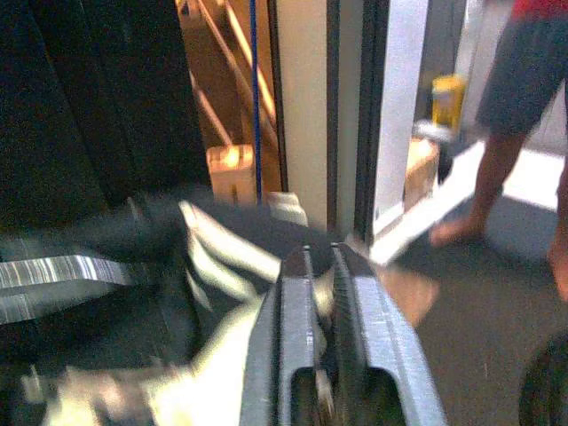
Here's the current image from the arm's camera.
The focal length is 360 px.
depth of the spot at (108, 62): 36 centimetres.
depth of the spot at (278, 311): 8 centimetres.
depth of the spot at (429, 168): 130 centimetres.
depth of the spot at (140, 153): 41 centimetres.
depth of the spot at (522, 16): 89 centimetres.
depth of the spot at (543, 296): 93 centimetres.
